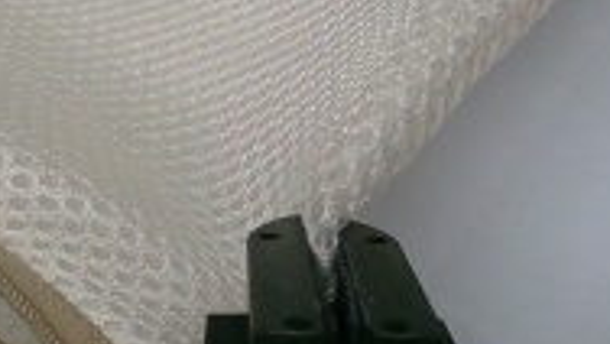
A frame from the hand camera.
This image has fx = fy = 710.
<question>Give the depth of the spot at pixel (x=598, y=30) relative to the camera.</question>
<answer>~18 centimeters.</answer>
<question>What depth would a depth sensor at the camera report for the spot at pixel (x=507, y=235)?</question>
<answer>~15 centimeters.</answer>
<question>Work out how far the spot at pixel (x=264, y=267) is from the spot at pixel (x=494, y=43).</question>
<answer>~7 centimeters.</answer>
